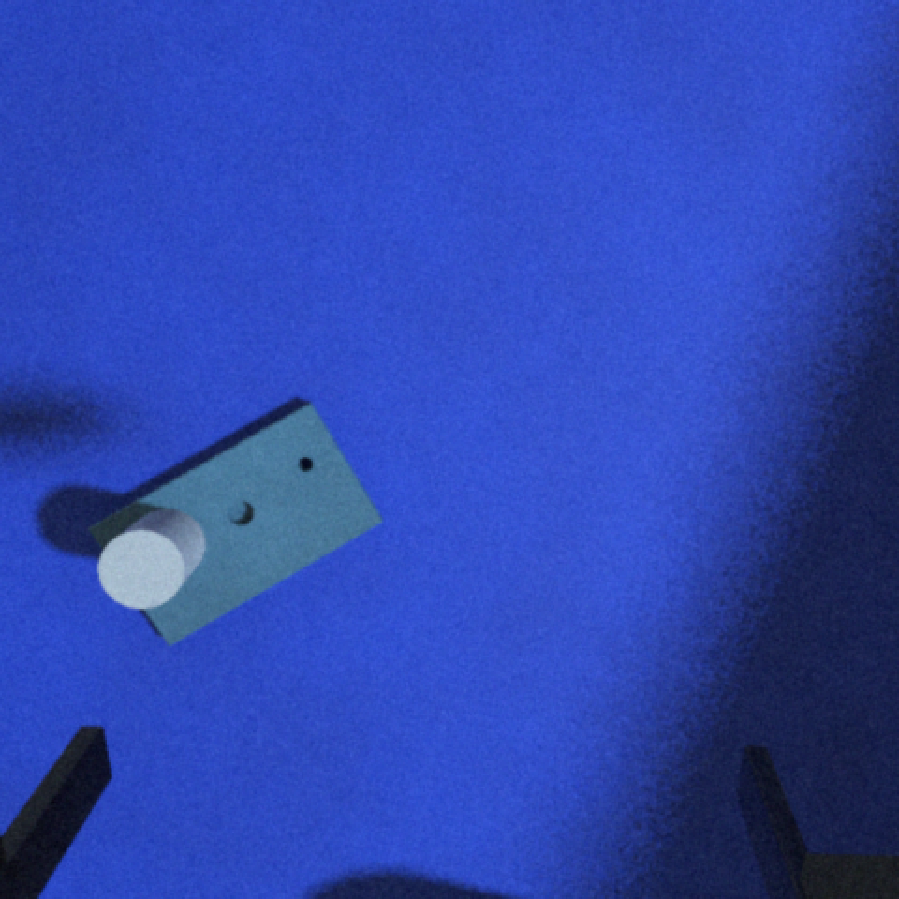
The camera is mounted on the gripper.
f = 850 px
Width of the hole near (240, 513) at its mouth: 0.009 m
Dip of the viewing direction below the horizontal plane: 81°
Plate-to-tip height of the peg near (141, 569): 0.033 m
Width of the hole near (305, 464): 0.005 m
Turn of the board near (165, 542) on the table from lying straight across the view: 30°
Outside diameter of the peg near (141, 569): 0.024 m
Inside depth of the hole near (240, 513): 0.005 m
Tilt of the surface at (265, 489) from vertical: 90°
